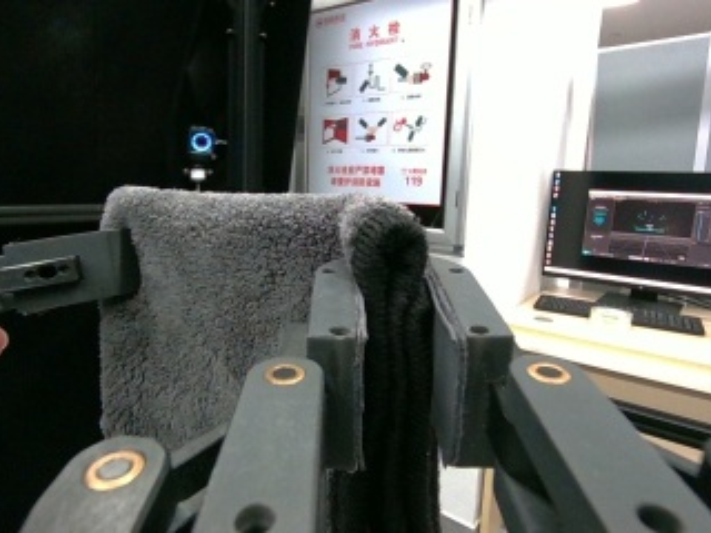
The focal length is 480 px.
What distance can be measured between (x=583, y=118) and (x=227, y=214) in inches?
73.20

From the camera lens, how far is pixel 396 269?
3.75 inches

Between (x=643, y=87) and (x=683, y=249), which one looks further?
(x=643, y=87)

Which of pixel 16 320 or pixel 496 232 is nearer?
pixel 16 320

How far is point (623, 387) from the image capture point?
1.165 meters

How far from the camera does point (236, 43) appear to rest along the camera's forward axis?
138.3 centimetres

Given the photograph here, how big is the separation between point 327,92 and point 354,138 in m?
0.184

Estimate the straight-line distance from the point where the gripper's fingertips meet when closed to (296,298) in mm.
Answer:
56

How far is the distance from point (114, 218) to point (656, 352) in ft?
4.194

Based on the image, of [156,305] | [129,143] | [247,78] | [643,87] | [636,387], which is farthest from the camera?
[643,87]

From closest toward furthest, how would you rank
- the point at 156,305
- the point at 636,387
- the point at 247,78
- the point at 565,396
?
the point at 565,396, the point at 156,305, the point at 636,387, the point at 247,78

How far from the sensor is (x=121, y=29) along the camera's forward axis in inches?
47.50

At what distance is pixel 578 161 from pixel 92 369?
174.7cm

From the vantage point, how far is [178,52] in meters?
1.340

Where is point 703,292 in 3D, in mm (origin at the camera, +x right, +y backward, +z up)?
(1005, -1403, -74)

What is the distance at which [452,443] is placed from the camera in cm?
8.3

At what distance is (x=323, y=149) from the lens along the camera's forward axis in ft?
5.241

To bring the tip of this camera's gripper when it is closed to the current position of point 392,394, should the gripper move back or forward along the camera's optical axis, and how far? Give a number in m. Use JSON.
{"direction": "back", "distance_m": 0.019}

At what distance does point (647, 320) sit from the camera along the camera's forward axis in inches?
52.84

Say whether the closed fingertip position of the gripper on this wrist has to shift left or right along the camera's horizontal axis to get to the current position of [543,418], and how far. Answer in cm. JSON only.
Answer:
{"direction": "right", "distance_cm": 1.7}

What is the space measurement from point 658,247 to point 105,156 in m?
1.587

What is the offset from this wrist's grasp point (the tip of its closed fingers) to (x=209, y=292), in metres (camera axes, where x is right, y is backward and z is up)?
(-0.060, -0.063, -0.003)

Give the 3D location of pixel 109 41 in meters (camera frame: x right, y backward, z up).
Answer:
(-0.616, -1.191, 0.566)

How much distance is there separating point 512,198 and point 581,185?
279 mm

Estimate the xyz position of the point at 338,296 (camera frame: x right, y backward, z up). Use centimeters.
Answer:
(-0.3, -9.3, -0.6)

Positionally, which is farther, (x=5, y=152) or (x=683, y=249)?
(x=683, y=249)

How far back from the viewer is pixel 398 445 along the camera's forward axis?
0.093 m
